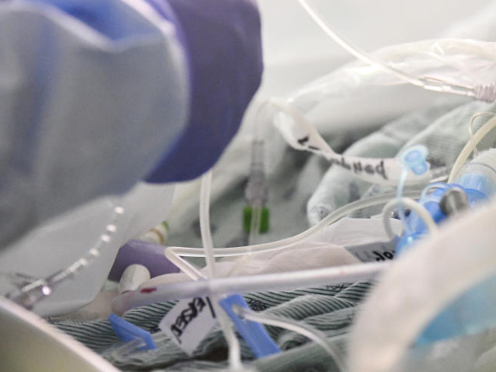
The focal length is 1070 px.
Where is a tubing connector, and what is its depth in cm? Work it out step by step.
Position in the image: (256, 191)
Opposite edges: (257, 140), (258, 231)
Size in pixels = √((258 - 257)² + (231 - 140)²) = 91 px
Real size ≈ 7.9 cm
Distance = focal length × real size / size in pixels = 1070 × 7.9 / 91 = 92.9 cm
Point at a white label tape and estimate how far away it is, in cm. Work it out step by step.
Position in the image: (320, 147)
Opposite edges: (268, 101), (424, 181)
Size in pixels = √((424 - 268)² + (181 - 101)²) = 175 px
Real size ≈ 14.2 cm
Distance = focal length × real size / size in pixels = 1070 × 14.2 / 175 = 86.8 cm
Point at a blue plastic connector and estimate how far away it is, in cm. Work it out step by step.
Position in the image: (249, 328)
Opposite edges: (225, 297), (270, 354)
Size in pixels = √((270 - 225)² + (354 - 297)²) = 73 px
Real size ≈ 4.7 cm
Distance = focal length × real size / size in pixels = 1070 × 4.7 / 73 = 68.9 cm
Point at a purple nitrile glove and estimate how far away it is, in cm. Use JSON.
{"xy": [208, 56], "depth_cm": 66.1}
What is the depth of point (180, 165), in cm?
66.9
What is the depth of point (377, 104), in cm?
104.2
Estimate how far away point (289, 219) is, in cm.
95.0
